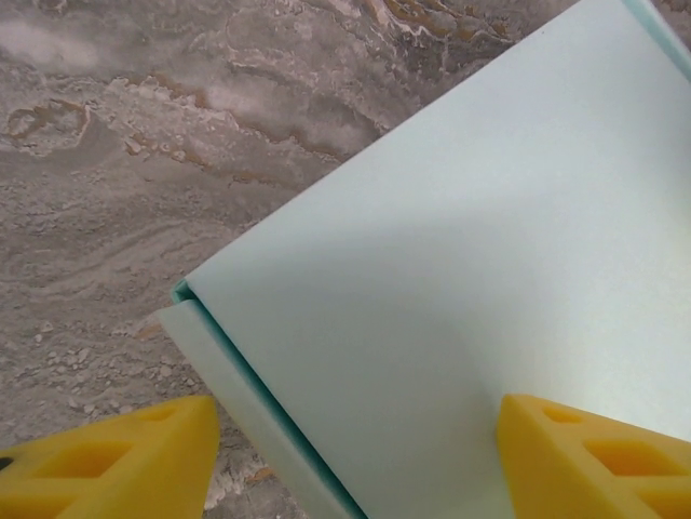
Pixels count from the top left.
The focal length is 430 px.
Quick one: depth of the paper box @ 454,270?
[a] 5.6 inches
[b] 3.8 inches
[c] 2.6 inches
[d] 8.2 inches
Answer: [b]
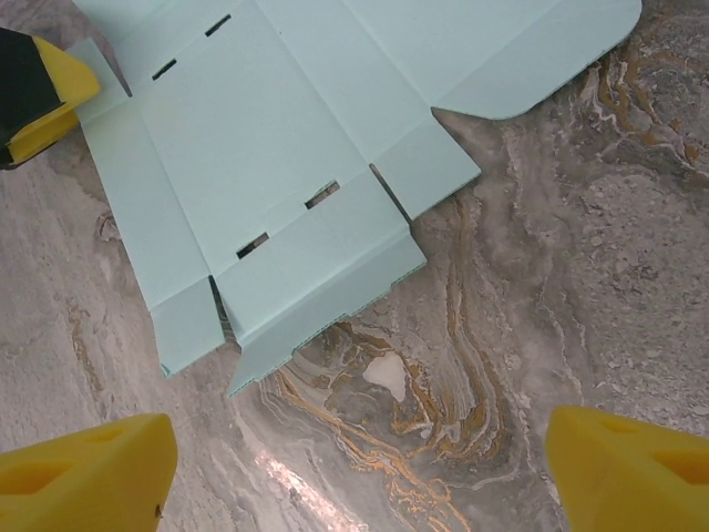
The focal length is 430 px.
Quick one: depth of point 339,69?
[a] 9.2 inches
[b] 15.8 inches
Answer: [a]
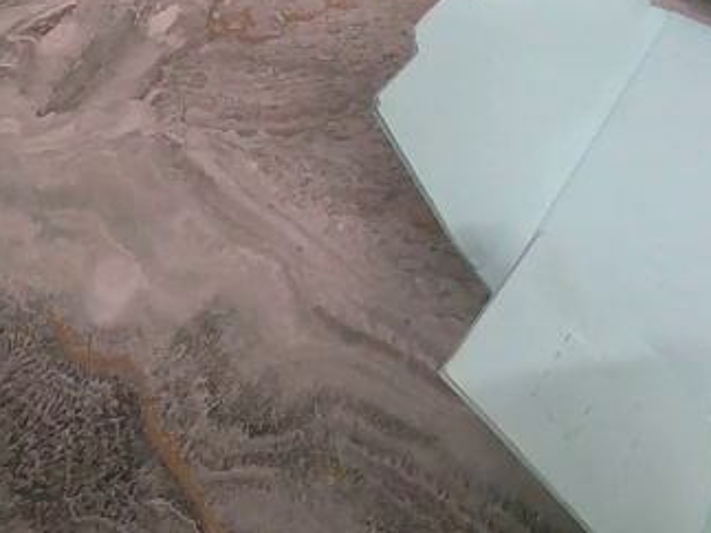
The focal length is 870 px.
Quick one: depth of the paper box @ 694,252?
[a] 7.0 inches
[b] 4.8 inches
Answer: [a]
